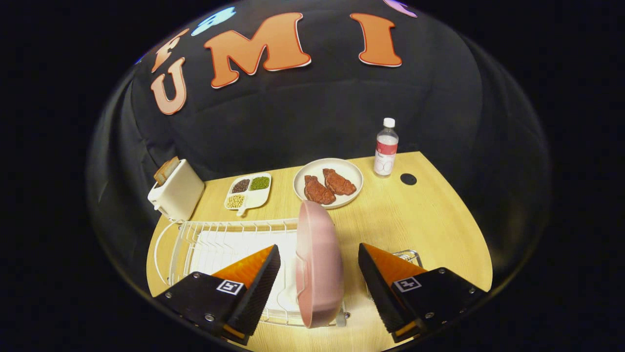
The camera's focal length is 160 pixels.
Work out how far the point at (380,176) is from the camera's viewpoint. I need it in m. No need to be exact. 0.45
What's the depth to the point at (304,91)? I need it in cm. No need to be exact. 42
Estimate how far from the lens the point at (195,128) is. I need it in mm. 486
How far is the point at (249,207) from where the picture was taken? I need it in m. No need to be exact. 0.42
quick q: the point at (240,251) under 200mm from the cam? No.
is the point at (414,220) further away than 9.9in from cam Yes.
